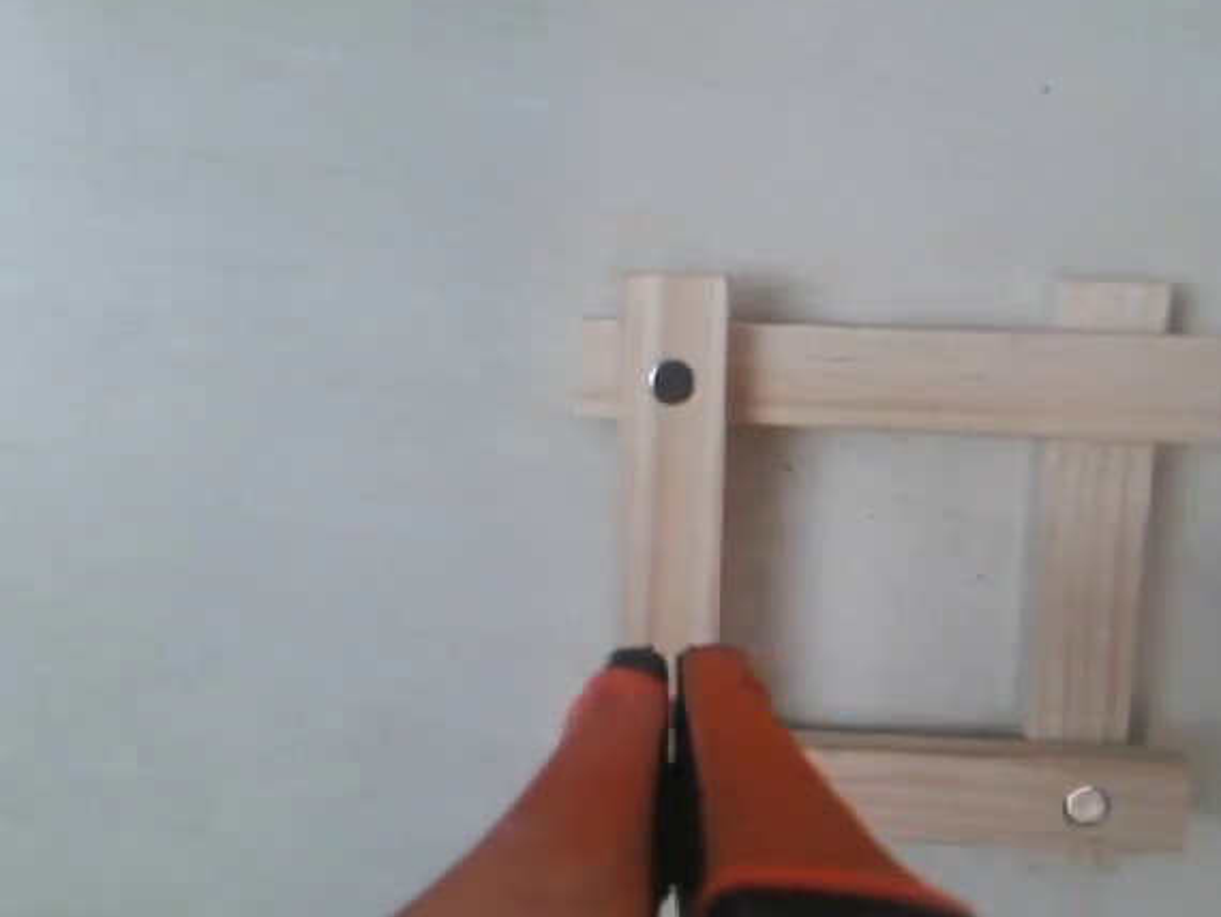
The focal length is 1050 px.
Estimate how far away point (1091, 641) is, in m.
0.196
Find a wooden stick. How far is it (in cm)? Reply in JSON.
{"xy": [797, 376], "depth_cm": 18.4}
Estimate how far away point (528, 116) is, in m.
0.185
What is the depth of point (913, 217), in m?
0.189
